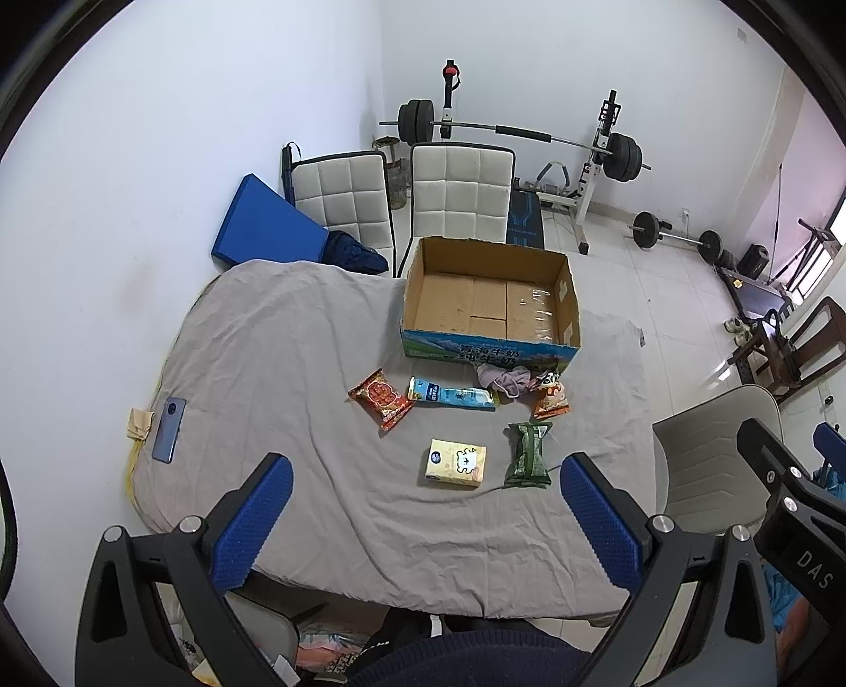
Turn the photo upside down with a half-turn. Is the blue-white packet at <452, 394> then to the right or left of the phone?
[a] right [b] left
b
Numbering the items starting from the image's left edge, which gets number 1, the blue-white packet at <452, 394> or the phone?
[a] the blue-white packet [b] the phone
b
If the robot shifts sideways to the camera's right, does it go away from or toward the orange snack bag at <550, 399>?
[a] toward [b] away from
a
